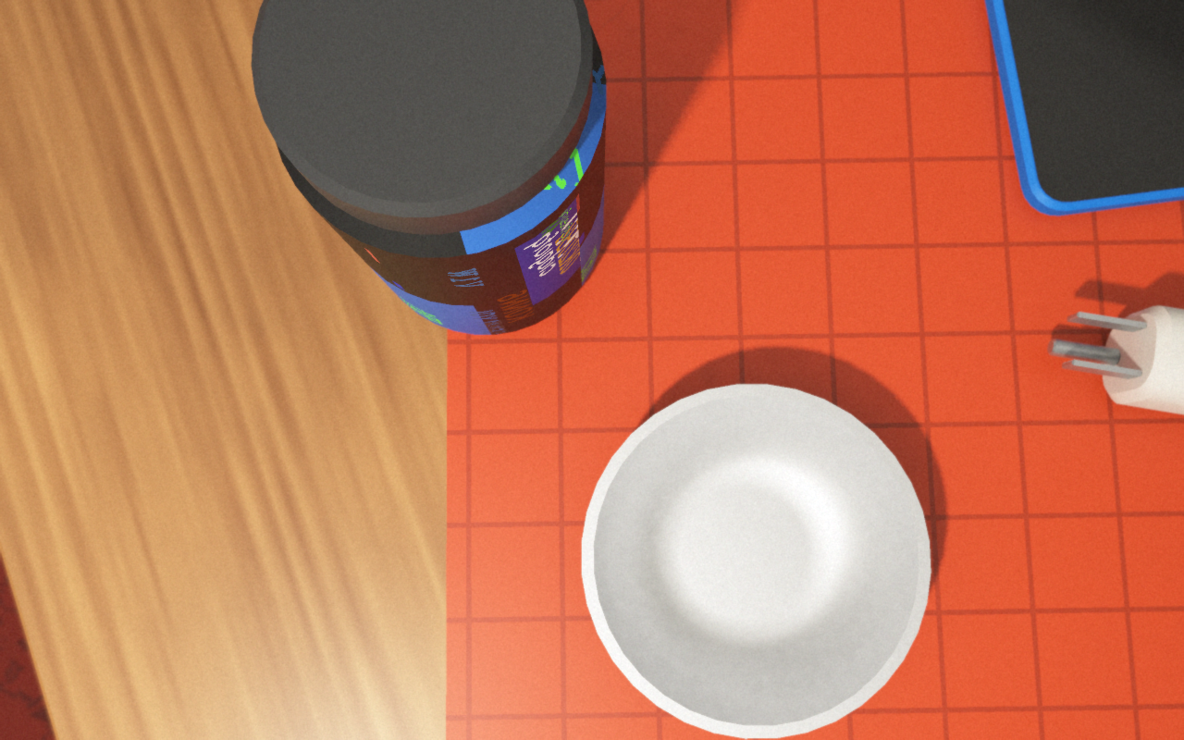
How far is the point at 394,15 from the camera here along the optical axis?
17.5 cm

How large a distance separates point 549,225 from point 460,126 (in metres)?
0.032

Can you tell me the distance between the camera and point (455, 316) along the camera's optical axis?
25.2cm

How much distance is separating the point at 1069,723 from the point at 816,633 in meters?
0.073

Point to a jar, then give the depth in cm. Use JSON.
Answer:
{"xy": [446, 144], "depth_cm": 17.2}

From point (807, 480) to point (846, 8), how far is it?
0.140 meters

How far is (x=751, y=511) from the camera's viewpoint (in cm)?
27.2

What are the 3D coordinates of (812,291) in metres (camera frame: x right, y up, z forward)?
(0.063, 0.022, 0.284)

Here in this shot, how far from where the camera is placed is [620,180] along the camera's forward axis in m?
0.289

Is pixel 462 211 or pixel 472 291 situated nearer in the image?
pixel 462 211

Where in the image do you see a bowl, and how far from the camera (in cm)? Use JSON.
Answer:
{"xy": [756, 561], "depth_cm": 27.1}

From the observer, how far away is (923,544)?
250mm

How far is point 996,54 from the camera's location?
291 mm

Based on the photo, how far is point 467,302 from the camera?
23.3cm

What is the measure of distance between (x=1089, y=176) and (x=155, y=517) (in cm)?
27.7

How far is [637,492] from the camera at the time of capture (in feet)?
0.869

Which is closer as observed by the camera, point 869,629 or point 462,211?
point 462,211

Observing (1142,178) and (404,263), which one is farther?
(1142,178)

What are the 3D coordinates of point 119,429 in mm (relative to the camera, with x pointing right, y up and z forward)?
(-132, -17, 281)
